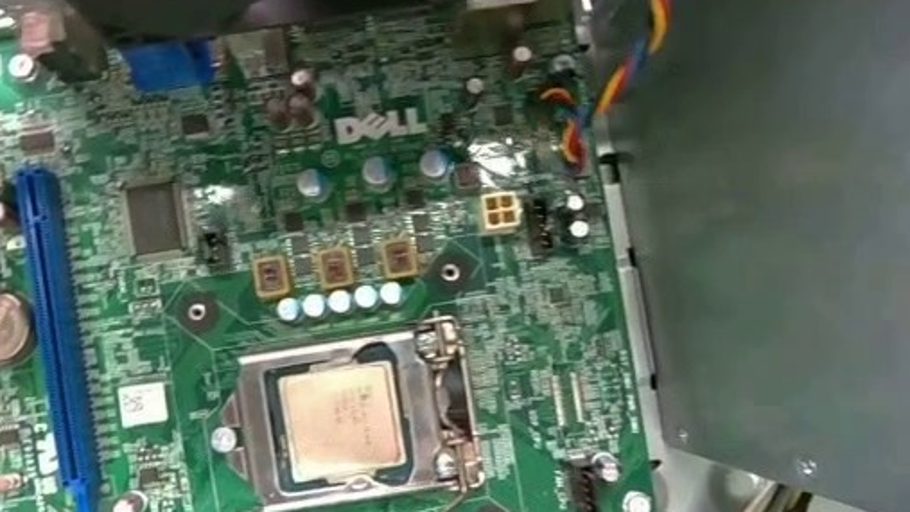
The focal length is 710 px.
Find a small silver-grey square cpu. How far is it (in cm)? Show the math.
Location: (343, 428)
Edges: (286, 431), (399, 413)
Apparent span = √((399 − 286)² + (431 − 413)²) = 114 px
Physical span ≈ 3.3 cm
Depth = focal length × physical span / apparent span = 710 × 3.3 / 114 = 20.6 cm
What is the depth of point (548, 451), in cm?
21.0
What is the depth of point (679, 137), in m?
0.18
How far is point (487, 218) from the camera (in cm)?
20.4
